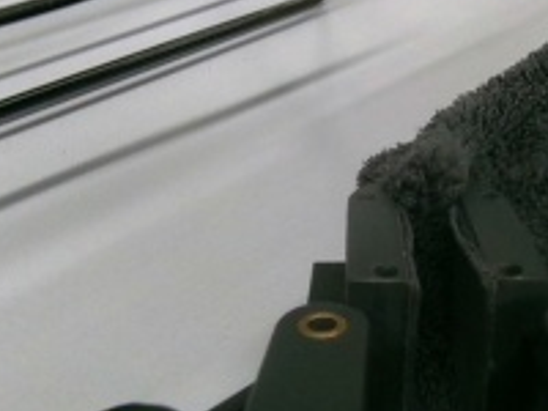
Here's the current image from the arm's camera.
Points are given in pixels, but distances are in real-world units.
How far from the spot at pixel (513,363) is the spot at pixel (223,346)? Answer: about 82 mm
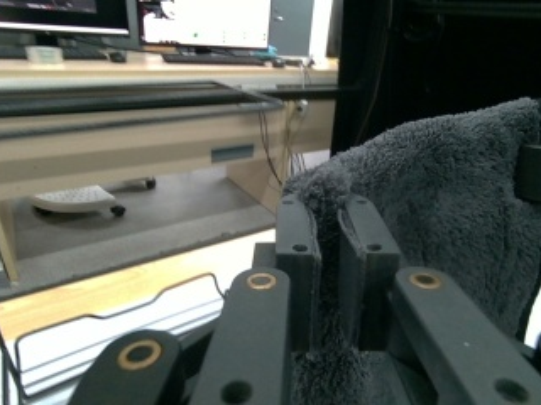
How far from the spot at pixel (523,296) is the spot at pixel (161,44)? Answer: about 1758 mm
